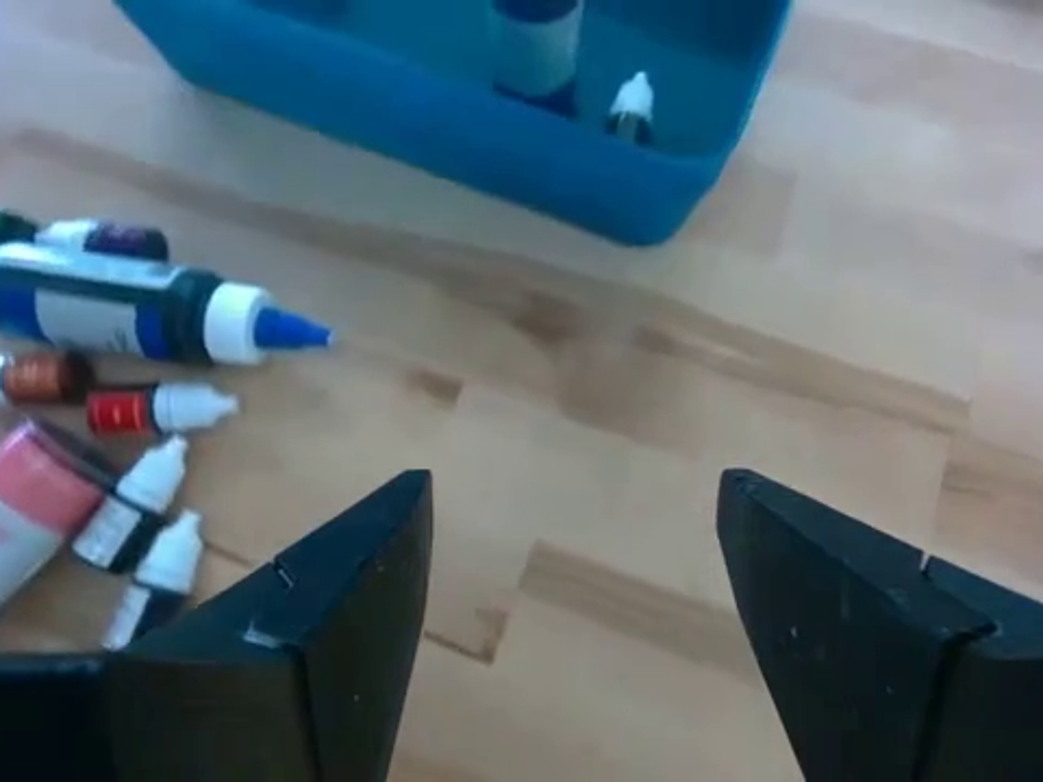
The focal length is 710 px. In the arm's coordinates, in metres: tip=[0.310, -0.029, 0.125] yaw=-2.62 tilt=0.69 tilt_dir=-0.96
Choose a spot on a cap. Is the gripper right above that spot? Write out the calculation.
Cap: pixel (168, 568)
Where the gripper would land: (588, 575)
Error right in the picture ~ -0.134 m
Error up in the picture ~ 0.001 m
Picture right, in the arm's axes = (cos(yaw), sin(yaw)) = (cos(-2.62), sin(-2.62)) = (-0.867, -0.498)
Picture up, in the arm's axes = (-sin(yaw), cos(yaw)) = (0.498, -0.867)
Move = error right * picture right + error up * picture up = -0.134 * (-0.867, -0.498) + 0.001 * (0.498, -0.867) = (0.117, 0.066) m
Target = tip + move = (0.310, -0.029) + (0.117, 0.066) = (0.427, 0.037) m
Length of the move = sqrt(0.117**2 + 0.066**2) = 0.134 m
Lined up (within 0.02 m)? 0.134 >= 0.02, so no
